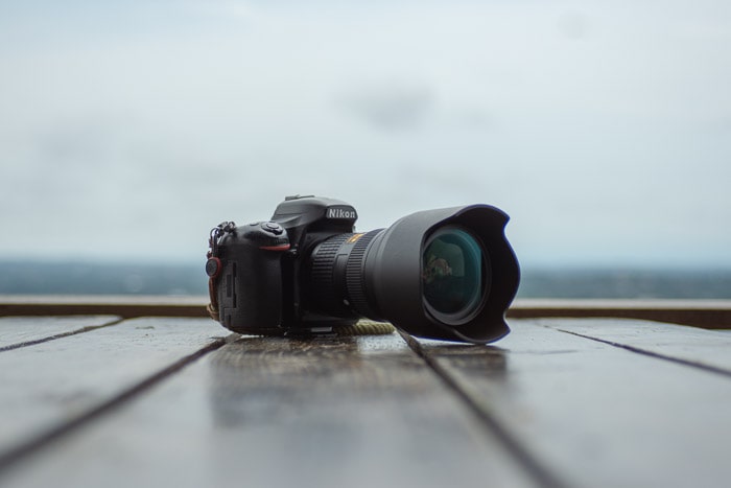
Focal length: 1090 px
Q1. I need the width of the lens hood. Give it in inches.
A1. It's about 3.9 inches across.

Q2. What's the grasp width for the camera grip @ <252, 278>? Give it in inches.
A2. About 2.1 inches across.

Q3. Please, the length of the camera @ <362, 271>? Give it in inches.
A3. About 10.0 inches.

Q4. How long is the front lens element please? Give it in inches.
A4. 2.9 inches, roughly.

